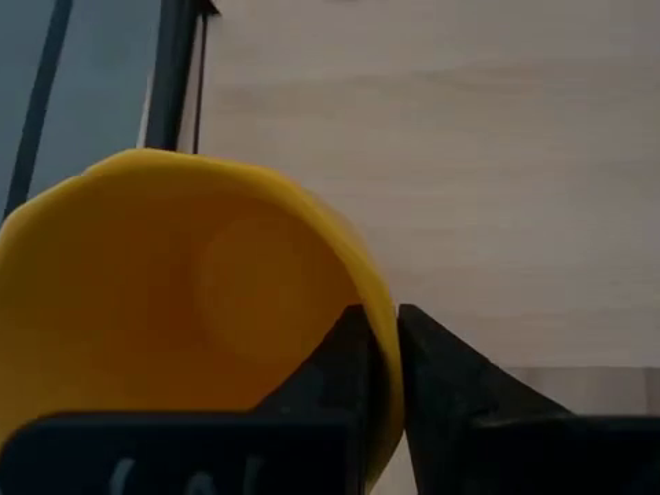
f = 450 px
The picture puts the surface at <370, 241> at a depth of 212 millimeters.
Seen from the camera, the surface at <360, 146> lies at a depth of 223 millimeters.
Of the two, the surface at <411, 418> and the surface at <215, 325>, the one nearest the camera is the surface at <411, 418>.
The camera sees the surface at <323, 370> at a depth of 71 millimeters.
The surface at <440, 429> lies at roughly 68 millimeters from the camera.
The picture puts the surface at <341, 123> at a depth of 228 millimeters.
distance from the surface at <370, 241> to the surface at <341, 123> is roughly 64 millimeters
